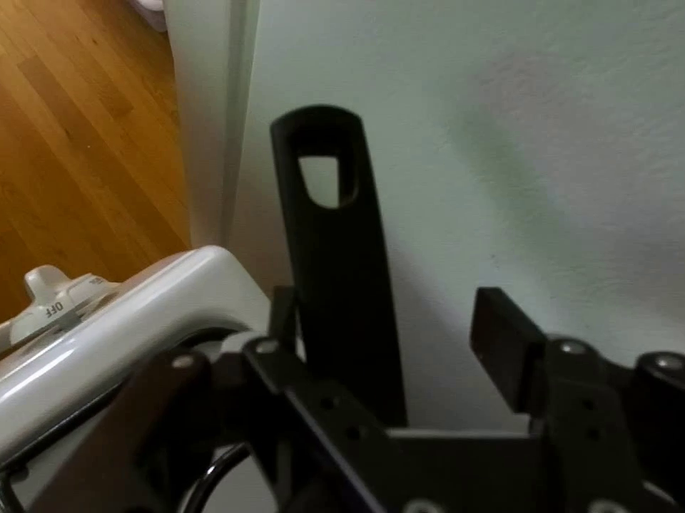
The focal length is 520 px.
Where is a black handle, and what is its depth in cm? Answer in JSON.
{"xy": [337, 246], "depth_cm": 16.5}
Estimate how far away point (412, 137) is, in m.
0.237
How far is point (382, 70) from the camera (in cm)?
22.7
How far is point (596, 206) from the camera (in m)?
0.179
